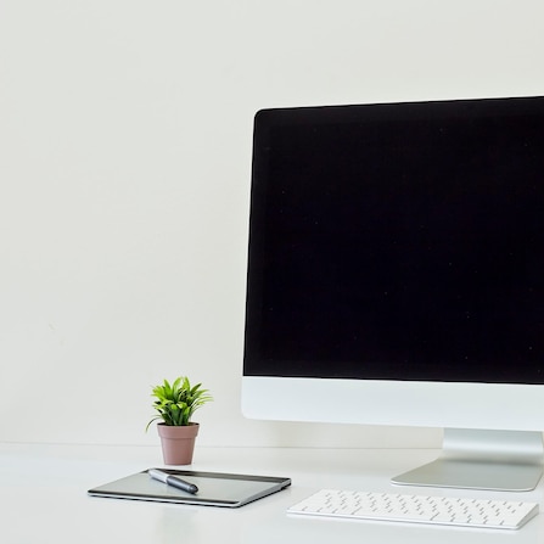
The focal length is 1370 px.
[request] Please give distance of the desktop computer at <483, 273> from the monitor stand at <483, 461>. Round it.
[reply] ~26 centimeters
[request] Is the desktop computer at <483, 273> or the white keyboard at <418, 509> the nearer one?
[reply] the white keyboard
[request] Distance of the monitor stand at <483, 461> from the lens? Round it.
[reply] ~185 centimeters
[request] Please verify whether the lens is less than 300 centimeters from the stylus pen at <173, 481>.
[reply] yes
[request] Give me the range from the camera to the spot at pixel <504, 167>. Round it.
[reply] ~180 centimeters
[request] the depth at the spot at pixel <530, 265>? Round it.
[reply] ~178 centimeters
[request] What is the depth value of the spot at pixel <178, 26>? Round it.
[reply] ~219 centimeters
